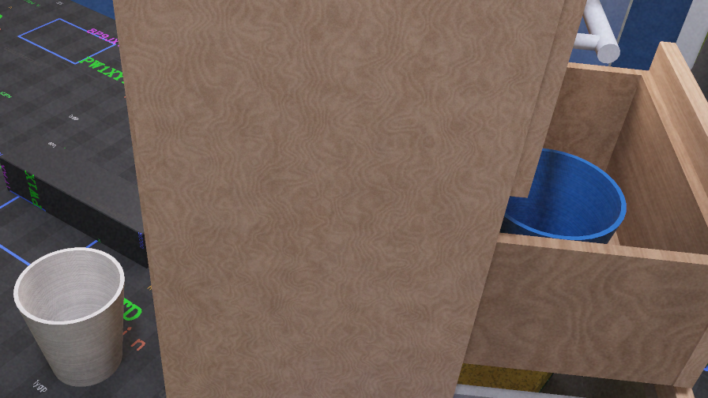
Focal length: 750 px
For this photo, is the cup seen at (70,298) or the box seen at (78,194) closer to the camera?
The cup
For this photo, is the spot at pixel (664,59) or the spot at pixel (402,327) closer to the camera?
The spot at pixel (402,327)
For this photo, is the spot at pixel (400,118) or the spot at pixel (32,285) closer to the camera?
The spot at pixel (400,118)
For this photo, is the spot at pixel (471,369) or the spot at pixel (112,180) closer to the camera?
The spot at pixel (471,369)
